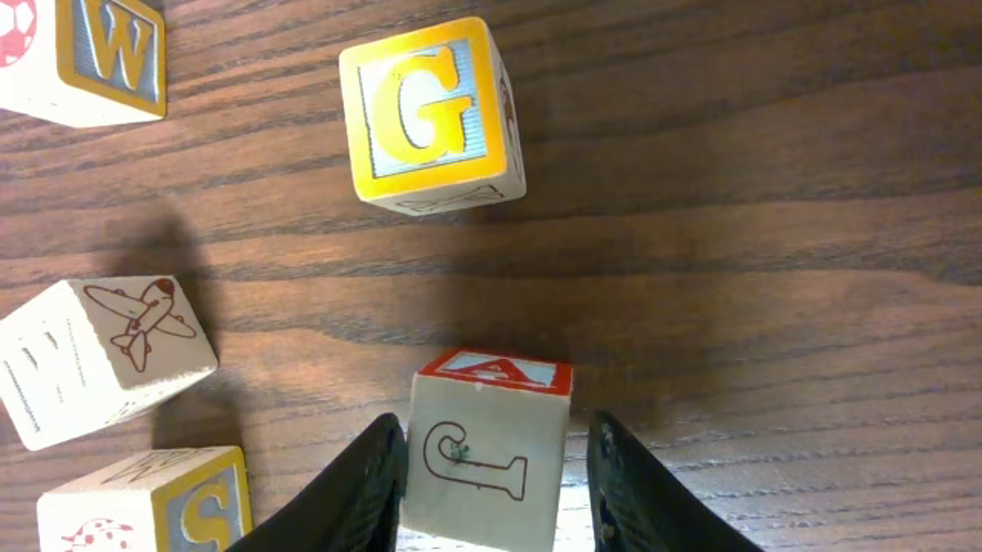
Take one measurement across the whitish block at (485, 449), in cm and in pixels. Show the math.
True size ≈ 2.8 cm
Edges: (409, 441), (562, 458)
Apparent size = √((562 − 409)² + (458 − 441)²) = 154 px
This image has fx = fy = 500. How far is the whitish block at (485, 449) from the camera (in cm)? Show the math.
Distance from the camera = focal length × true size / apparent size = 500 × 2.8 / 154 = 9.1 cm
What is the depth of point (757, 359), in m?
0.108
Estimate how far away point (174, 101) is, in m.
0.137
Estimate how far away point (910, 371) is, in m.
0.102
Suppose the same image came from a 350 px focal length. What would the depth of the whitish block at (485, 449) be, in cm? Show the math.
Distance from the camera = focal length × true size / apparent size = 350 × 2.8 / 154 = 6.4 cm
